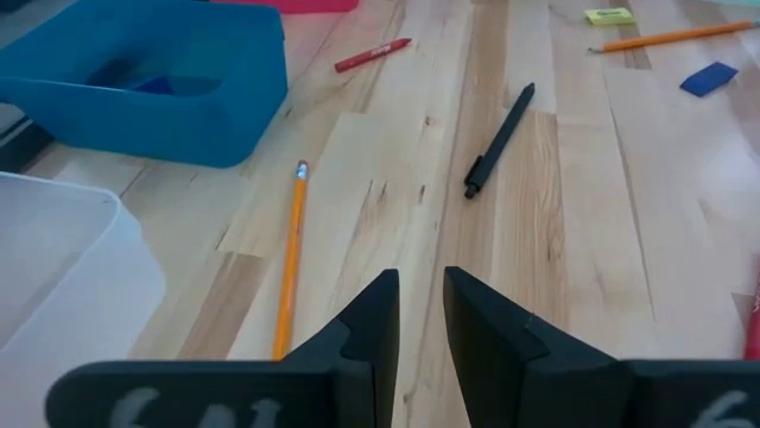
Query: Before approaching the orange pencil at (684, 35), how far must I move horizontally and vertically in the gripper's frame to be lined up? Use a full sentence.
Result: The gripper should go 11 inches to the right and 4 inches up.
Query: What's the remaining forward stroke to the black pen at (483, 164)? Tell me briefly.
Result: Still 7 inches.
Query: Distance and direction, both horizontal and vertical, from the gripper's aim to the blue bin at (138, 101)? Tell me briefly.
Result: Shift it 7 inches to the left and 2 inches up.
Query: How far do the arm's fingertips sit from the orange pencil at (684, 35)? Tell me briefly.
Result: About 17 inches.
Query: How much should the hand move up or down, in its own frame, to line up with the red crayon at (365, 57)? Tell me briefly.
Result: The red crayon at (365, 57) is 3 inches up.
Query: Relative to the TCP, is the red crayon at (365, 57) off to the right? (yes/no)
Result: No.
